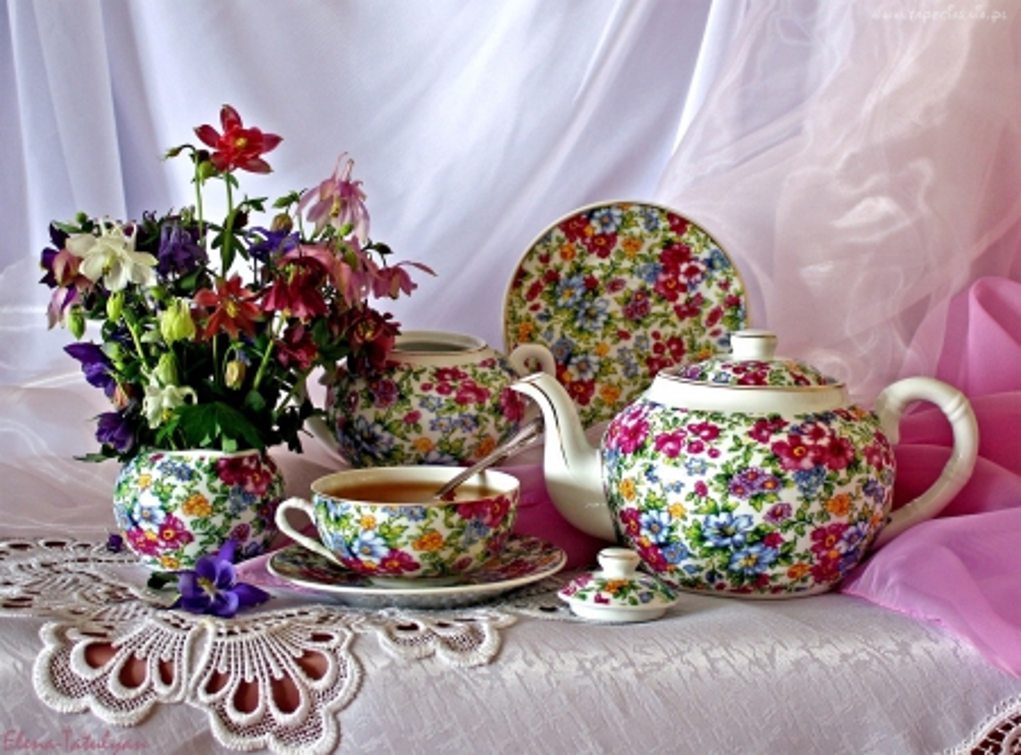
Q1. What's the range from the camera to the saucer at column 463, row 592? Answer in centimeters. Round it.
A1. Somewhere near 110 cm.

Q2. distance camera the flower bouquet at column 218, row 338
Answer in centimeters. Round it.
A2. Approximately 118 cm.

Q3. need distance the floral teapot at column 747, row 472 to the flower bouquet at column 218, row 338
Answer in centimeters. Round it.
A3. My estimate is 30 cm.

Q4. For this image, determine the depth of the floral vase. Answer in centimeters. Round it.
A4. Approximately 115 cm.

Q5. Measured from the camera, is the floral teapot farther than pixel column 341, row 379? Write 1 for yes and 0 for no.
A5. 0

Q6. Depth to pixel column 491, row 377, please. Answer in centimeters. Round it.
A6. 127 cm from the camera.

Q7. What is the depth value of the porcelain lidded jar at column 432, row 402? Answer in centimeters. Round it.
A7. Around 126 cm.

Q8. How far is pixel column 491, row 377 from the floral teacup at column 407, row 522? Answer in centimeters. Round it.
A8. It's about 20 cm.

